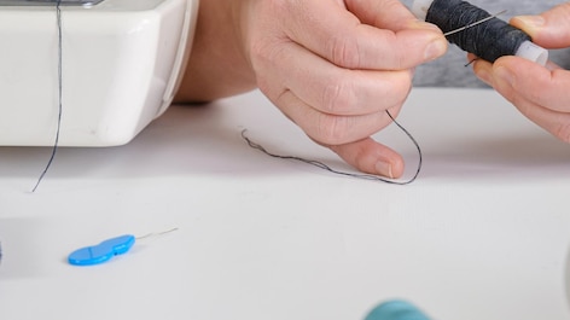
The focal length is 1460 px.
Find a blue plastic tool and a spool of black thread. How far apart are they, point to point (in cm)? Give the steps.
Blue plastic tool: at (102, 251), depth ≈ 56.6 cm
Spool of black thread: at (478, 28), depth ≈ 65.7 cm
Gap in the image plane ≈ 17.7 cm
Depth gap = 65.7 - 56.6 = 9.1 cm
Straight-line distance = √(gap in the image plane² + depth gap²) = √(17.7² + 9.1²) = 19.9 cm
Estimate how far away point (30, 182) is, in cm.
65.0
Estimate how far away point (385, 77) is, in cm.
63.8
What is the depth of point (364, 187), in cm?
64.6
